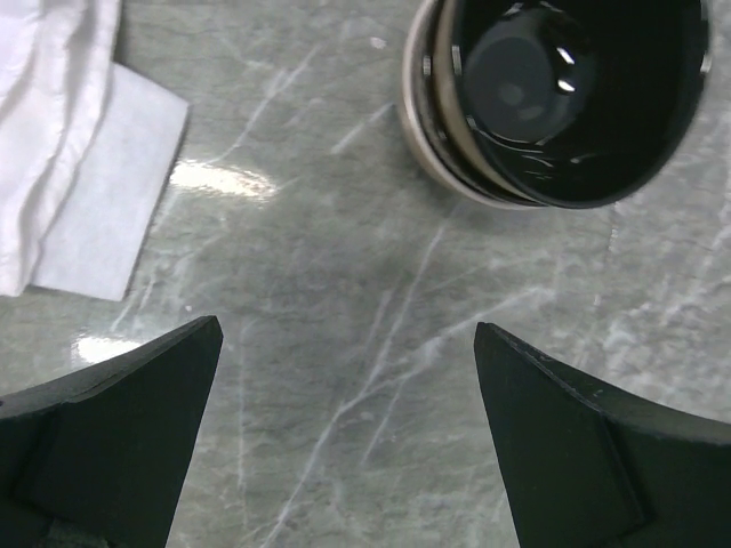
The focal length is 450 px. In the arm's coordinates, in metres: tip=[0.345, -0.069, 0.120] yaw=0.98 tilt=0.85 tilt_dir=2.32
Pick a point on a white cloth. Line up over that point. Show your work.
White cloth: pixel (57, 42)
Spot straight below the gripper: (306, 296)
Gap right in the image ≈ -0.109 m
Gap up in the image ≈ 0.111 m
Image right, in the arm's axes = (cos(yaw), sin(yaw)) = (cos(0.98), sin(0.98)) = (0.557, 0.830)
Image up, in the arm's axes = (-sin(yaw), cos(yaw)) = (-0.830, 0.557)
Move = gap right × image right + gap up × image up = -0.109 × (0.557, 0.830) + 0.111 × (-0.830, 0.557) = (-0.153, -0.029) m
New position = tip + move = (0.345, -0.069) + (-0.153, -0.029) = (0.192, -0.098) m
Length of the move = √((-0.153)² + (-0.029)²) = 0.156 m
Lined up already (within 0.02 m)? 0.156 ≥ 0.02, so no
